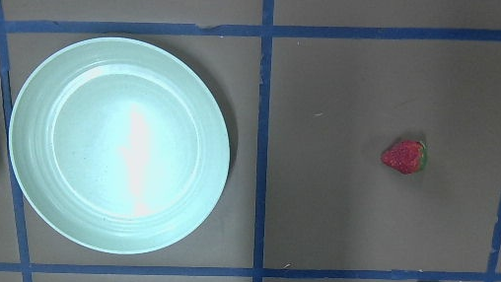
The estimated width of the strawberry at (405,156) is 3.9 centimetres.
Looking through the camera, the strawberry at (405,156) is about 41.2 centimetres away.
